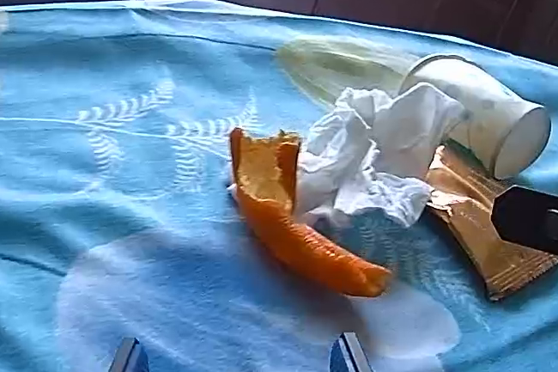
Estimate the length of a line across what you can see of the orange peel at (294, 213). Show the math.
Physical size: about 8.0 cm
Opposite edges: (236, 128), (351, 295)
Size in the image = sqrt((351 - 236)^2 + (295 - 128)^2) = 203 px
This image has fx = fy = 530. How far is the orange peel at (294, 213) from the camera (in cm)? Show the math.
Distance from the camera = focal length * physical size / size in the image = 530 * 8.0 / 203 = 20.9 cm
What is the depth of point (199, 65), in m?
0.29
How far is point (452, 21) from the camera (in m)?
0.97
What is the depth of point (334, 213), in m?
0.21
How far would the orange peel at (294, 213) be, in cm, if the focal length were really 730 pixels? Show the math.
Distance from the camera = focal length * physical size / size in the image = 730 * 8.0 / 203 = 28.8 cm
